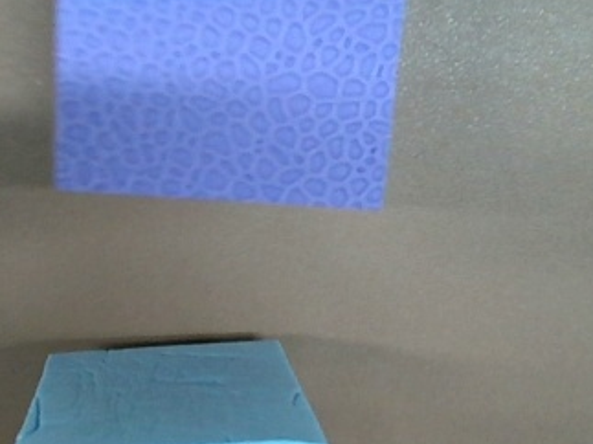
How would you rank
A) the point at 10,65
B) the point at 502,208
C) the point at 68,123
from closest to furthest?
the point at 68,123 < the point at 10,65 < the point at 502,208

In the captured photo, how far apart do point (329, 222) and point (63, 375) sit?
77mm

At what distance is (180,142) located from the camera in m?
0.120

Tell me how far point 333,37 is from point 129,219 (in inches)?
3.22

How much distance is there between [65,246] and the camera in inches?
7.04

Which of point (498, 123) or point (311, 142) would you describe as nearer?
point (311, 142)

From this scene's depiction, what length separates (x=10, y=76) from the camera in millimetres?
170

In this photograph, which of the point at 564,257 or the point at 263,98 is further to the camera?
the point at 564,257

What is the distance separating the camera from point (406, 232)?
190mm

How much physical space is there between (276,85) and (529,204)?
9.8 cm

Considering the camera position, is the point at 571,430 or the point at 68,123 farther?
the point at 571,430

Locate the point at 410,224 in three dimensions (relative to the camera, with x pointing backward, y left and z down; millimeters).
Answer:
(-190, -29, 1)

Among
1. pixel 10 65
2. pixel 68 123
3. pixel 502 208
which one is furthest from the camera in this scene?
pixel 502 208

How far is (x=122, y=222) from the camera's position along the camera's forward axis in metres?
0.180

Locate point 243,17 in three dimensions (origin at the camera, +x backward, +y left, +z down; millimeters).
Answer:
(-119, 9, -34)

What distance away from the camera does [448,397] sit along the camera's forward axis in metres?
0.199

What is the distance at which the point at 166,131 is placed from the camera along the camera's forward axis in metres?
0.120

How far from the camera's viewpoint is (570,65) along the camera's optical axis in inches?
7.45

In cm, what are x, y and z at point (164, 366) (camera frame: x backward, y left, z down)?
(-16.2, 3.1, 3.4)

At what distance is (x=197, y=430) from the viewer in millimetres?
129

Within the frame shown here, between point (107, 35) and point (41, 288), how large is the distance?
0.284 feet

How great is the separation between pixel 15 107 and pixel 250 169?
8.1 centimetres
